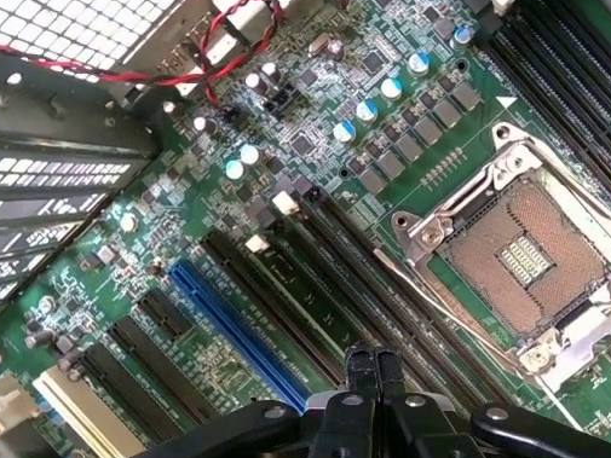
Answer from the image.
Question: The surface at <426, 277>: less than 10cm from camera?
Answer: No.

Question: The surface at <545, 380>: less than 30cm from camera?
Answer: Yes.

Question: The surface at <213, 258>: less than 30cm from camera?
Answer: Yes.

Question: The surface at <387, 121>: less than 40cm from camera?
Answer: Yes.

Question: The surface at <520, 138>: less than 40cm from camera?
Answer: Yes.

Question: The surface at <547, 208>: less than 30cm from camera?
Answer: Yes.

